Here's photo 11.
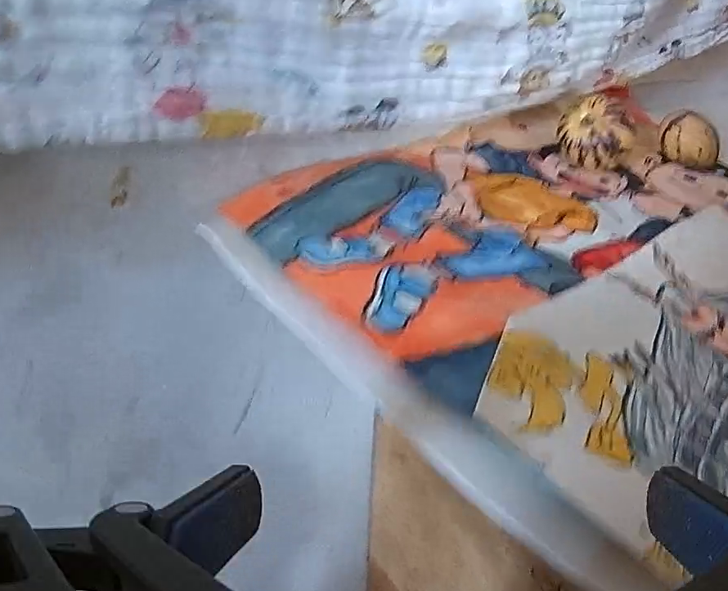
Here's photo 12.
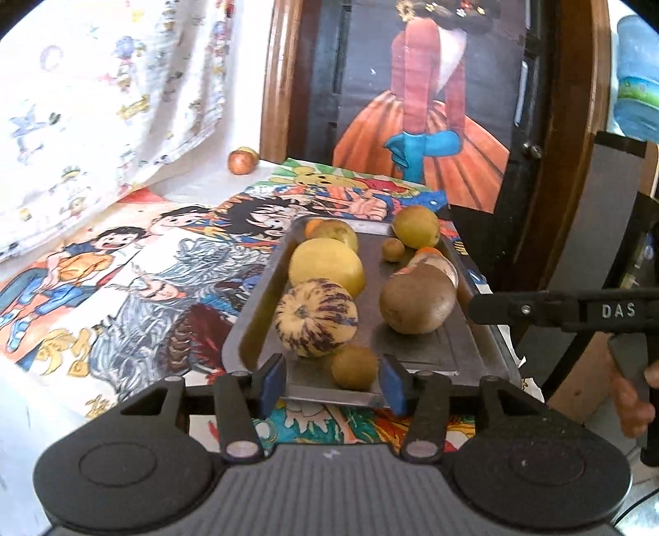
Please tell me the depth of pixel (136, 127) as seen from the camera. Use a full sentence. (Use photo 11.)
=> Measured from the camera, pixel (136, 127) is 23.8 cm away.
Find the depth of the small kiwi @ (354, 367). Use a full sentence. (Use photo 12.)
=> In camera coordinates, the small kiwi @ (354, 367) has a depth of 17.5 cm.
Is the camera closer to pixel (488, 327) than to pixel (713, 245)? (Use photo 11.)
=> Yes.
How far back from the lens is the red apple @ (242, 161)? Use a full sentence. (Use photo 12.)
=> The photo places the red apple @ (242, 161) at a depth of 62.8 cm.
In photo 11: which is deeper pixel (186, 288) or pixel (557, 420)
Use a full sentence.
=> Comparing pixel (186, 288) with pixel (557, 420), the object at greater depth is pixel (186, 288).
